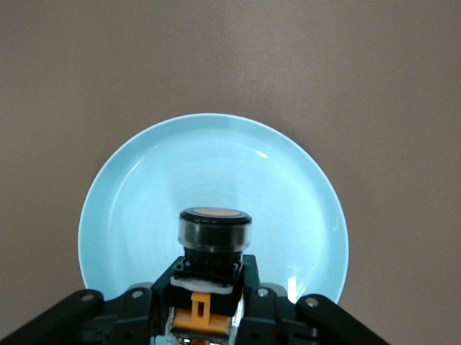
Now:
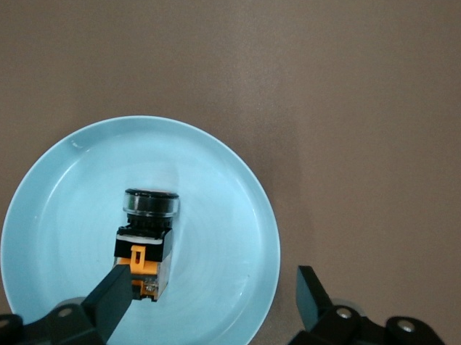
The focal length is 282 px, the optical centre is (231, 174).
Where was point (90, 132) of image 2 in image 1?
[148, 135]
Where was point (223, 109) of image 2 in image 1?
[275, 98]
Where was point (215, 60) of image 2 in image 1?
[262, 47]
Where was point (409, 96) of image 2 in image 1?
out of view
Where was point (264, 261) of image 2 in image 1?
[330, 247]
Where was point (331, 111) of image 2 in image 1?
[389, 89]
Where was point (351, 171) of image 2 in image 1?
[414, 149]
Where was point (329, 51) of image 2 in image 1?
[383, 24]
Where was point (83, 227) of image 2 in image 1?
[148, 227]
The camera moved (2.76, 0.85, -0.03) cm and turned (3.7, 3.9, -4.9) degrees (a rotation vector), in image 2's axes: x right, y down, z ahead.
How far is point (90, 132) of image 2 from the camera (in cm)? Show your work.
Match in image 1: (148, 135)
Lens distortion: small
Without the rotation = (148, 135) rotated by (-3.7, -3.9, 4.9) degrees = (130, 145)
Shift in x = 130 - 90 = 40 px
Pixels from centre = 130 - 231 = -101 px
Depth = (focal length * move right - pixels from centre * move ahead) / shift = (282 * 2.76 - (-101) * (-0.03)) / 40 = (778.32 - 3.03) / 40 = 775.29 / 40 = 19.4 cm
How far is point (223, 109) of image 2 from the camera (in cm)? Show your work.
Match in image 1: (275, 98)
Lens distortion: small
Without the rotation = (275, 98) rotated by (-3.7, -3.9, 4.9) degrees = (260, 121)
Shift in x = 260 - 223 = 37 px
Pixels from centre = 260 - 231 = 29 px
Depth = (focal length * move right - pixels from centre * move ahead) / shift = (282 * 2.76 - 29 * (-0.03)) / 37 = (778.32 - (-0.87)) / 37 = 779.19 / 37 = 21.1 cm
